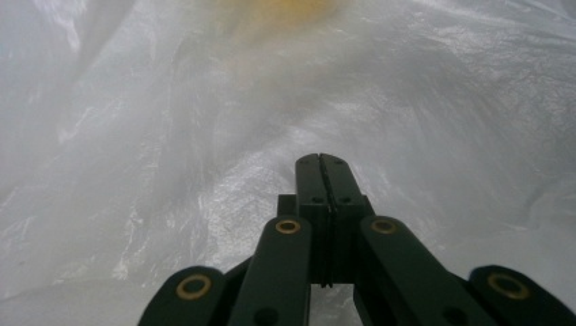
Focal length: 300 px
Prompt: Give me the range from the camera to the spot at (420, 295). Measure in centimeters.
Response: about 5.3 cm

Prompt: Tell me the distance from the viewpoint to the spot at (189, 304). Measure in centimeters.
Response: about 5.5 cm

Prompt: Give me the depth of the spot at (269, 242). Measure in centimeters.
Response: about 6.9 cm

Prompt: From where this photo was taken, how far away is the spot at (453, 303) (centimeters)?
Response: about 5.1 cm

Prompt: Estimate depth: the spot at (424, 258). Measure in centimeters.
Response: about 6.3 cm

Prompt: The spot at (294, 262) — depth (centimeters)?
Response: about 6.2 cm

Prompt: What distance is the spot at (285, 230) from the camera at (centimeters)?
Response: about 7.4 cm

